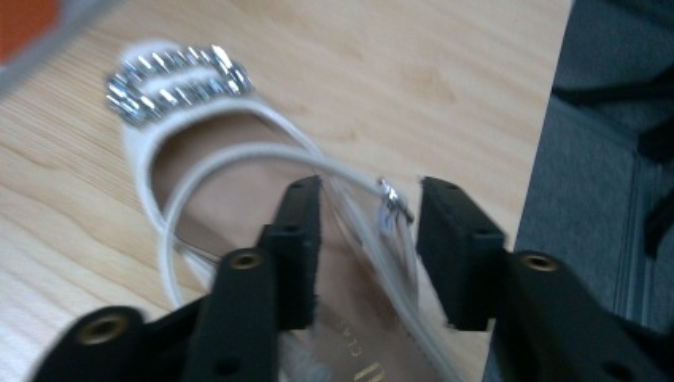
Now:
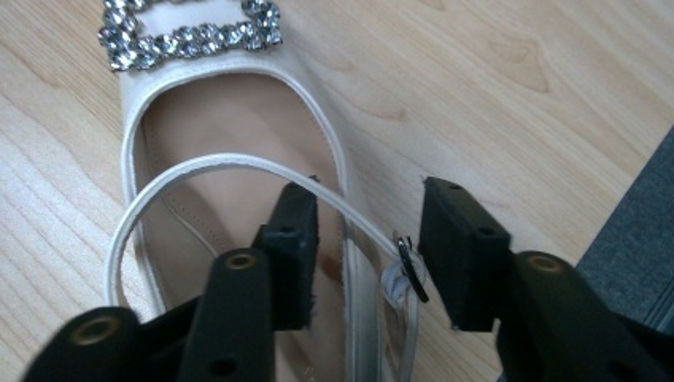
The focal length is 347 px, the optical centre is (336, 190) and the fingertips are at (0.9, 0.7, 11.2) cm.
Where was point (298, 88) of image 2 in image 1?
[275, 118]
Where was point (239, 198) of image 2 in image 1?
[239, 216]
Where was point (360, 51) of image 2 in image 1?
[307, 96]
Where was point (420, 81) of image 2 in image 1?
[360, 109]
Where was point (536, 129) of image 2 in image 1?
[456, 126]
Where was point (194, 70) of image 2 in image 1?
[193, 116]
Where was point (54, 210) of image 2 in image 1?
[64, 275]
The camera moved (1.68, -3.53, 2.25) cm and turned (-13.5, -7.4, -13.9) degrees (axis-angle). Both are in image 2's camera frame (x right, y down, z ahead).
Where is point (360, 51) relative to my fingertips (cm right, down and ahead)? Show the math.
Match in image 1: (307, 96)
Lens distortion: small
Without the rotation = (307, 96) rotated by (13.5, 7.4, 13.9) degrees = (387, 2)
Shift in y = 2 - 51 = -49 px
Pixels from centre = 2 - 190 = -188 px
Depth = (focal length * move down - pixels from centre * move ahead) / shift = (347 * (-3.53) - (-188) * 2.25) / (-49) = (-1224.91 - (-423)) / (-49) = -801.91 / (-49) = 16.4 cm
Right of the camera = (x - centre x) * depth / focal length = (360 - 336) * 16.4 / 347 = 1.1 cm
Down from the camera = (y - centre y) * depth / focal length = (51 - 190) * 16.4 / 347 = -6.6 cm
From the fingertips = (right, down, depth) - fingertips = (1.1, -6.6, 16.4) - (0.9, 0.7, 11.2) = (0.2, -7.3, 5.2) cm
Would the fingertips close on that exact spot? no
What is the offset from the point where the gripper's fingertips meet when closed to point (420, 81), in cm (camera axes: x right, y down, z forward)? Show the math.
Match in image 1: (360, 109)
Lens distortion: small
Without the rotation = (360, 109) rotated by (13.5, 7.4, 13.9) degrees = (441, 29)
Shift in y = 29 - 81 = -52 px
Pixels from centre = 29 - 190 = -161 px
Depth = (focal length * move down - pixels from centre * move ahead) / shift = (347 * (-3.53) - (-161) * 2.25) / (-52) = (-1224.91 - (-362.25)) / (-52) = -862.66 / (-52) = 16.6 cm
Right of the camera = (x - centre x) * depth / focal length = (420 - 336) * 16.6 / 347 = 4.0 cm
Down from the camera = (y - centre y) * depth / focal length = (81 - 190) * 16.6 / 347 = -5.2 cm
From the fingertips = (right, down, depth) - fingertips = (4.0, -5.2, 16.6) - (0.9, 0.7, 11.2) = (3.1, -5.9, 5.4) cm
Would the fingertips close on that exact spot? no
